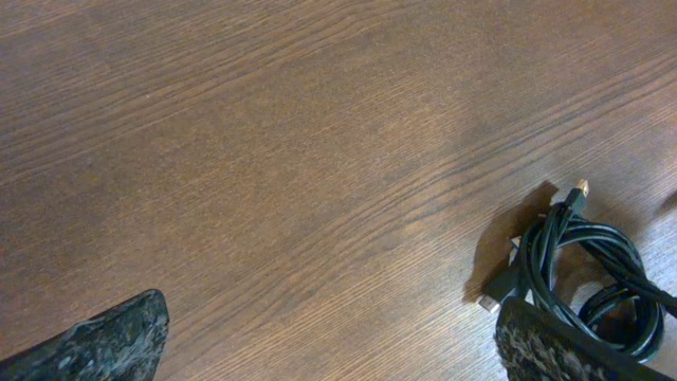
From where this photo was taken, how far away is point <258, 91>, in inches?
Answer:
10.8 inches
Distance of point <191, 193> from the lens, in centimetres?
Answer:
25.7 centimetres
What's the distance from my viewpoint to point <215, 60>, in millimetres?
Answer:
273 millimetres
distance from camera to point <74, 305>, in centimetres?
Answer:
23.7 centimetres
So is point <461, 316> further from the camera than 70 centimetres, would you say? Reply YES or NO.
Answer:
NO
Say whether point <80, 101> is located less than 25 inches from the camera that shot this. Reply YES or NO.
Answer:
YES
